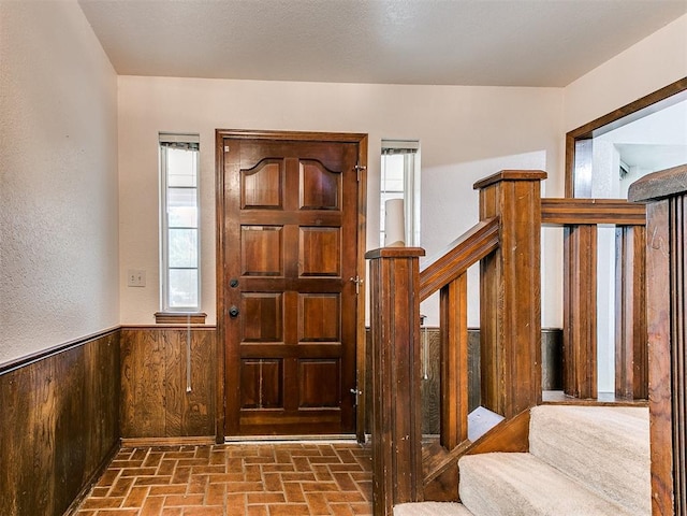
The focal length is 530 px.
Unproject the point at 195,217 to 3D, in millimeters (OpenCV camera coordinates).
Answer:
(-1033, -282, 3727)

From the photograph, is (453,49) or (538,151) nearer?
(453,49)

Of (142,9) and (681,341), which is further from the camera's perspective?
(142,9)

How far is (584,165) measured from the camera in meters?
3.79

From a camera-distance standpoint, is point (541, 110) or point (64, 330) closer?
point (64, 330)

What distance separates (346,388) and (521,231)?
7.05 ft

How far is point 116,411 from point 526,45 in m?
3.44

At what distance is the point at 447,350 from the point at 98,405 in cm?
212

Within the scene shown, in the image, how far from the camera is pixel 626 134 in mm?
3955

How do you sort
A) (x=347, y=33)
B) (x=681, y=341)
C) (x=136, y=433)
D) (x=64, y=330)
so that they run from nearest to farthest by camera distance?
(x=681, y=341)
(x=64, y=330)
(x=347, y=33)
(x=136, y=433)

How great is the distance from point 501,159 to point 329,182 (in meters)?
1.28

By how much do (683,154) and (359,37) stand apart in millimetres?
2910

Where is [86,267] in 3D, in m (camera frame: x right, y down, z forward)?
(-1.36, 0.05, 2.82)

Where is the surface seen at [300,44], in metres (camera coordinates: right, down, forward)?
(-0.25, -1.25, 3.12)

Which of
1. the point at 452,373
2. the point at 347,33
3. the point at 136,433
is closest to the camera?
the point at 452,373

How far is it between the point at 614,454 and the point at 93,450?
8.59 feet

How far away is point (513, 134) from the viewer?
3904mm

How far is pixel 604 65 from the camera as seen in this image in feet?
11.3

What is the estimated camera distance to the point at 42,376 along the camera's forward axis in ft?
7.11

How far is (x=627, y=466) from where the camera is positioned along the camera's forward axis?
1.52 metres

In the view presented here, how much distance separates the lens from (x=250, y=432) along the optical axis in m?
3.69

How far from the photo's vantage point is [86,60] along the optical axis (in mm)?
2852

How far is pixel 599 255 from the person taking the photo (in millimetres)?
3875
